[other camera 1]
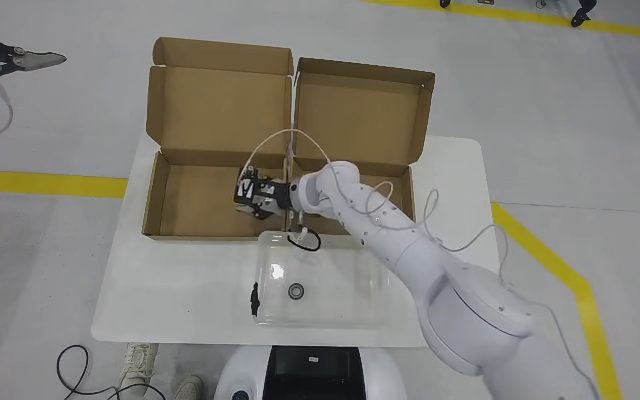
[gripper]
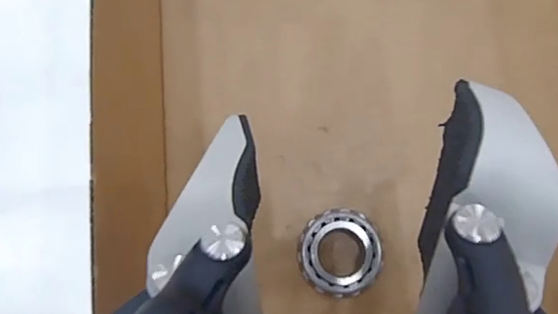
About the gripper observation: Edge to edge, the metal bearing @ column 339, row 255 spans 3.5 centimetres.
